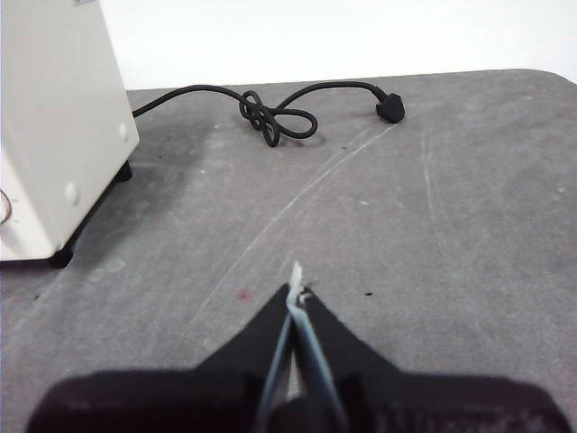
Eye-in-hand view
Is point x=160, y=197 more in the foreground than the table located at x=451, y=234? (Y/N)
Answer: N
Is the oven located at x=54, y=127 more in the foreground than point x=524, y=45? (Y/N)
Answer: Y
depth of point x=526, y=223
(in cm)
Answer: 34.0 centimeters
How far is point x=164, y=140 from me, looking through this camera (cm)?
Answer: 53.1 centimeters
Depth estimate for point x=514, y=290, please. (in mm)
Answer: 280 millimeters
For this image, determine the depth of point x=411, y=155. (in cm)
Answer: 45.3 centimeters
